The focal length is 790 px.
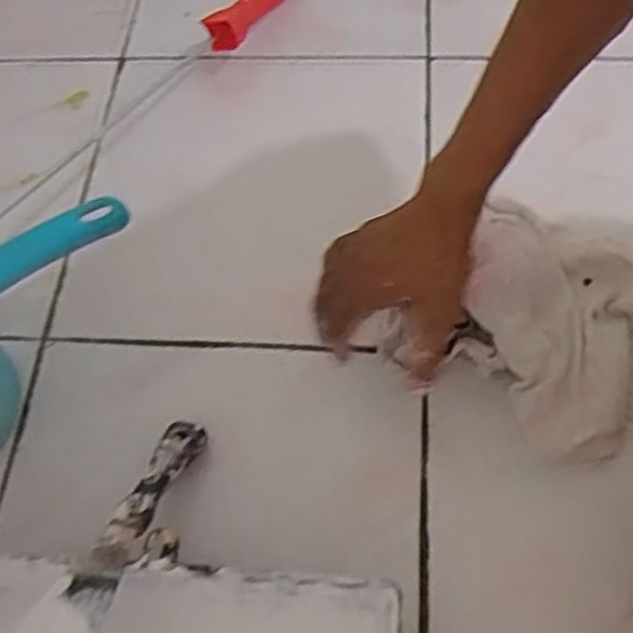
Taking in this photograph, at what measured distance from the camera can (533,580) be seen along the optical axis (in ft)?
1.811

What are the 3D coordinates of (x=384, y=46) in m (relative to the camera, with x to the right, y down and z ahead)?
(0.066, -0.263, 0.744)

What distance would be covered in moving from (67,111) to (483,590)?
0.554 metres

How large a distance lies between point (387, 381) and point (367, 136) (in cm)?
23.8

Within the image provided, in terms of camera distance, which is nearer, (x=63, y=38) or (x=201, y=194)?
(x=201, y=194)

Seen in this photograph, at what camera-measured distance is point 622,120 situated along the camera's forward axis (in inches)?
26.97

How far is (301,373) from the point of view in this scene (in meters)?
0.606

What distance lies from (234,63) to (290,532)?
0.437 meters

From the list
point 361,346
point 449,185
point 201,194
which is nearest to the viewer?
point 449,185

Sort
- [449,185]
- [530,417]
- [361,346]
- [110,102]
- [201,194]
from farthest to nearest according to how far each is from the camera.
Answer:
[110,102] > [201,194] > [361,346] > [530,417] > [449,185]

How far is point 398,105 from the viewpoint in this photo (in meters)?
0.706

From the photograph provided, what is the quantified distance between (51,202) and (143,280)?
14.2cm

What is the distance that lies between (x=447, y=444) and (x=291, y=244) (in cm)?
20.5

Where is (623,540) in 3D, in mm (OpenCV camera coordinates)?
(211, 152, 547)

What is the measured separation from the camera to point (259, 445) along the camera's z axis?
23.14 inches

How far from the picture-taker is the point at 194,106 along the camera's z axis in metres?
0.732

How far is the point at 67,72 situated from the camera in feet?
2.524

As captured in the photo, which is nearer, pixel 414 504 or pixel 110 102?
pixel 414 504

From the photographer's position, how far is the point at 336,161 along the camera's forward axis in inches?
27.14

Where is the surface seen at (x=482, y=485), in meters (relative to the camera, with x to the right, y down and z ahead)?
(0.121, 0.122, 0.583)

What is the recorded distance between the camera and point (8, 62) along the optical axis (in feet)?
2.548

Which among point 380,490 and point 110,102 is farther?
point 110,102

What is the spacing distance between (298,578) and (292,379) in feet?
0.529
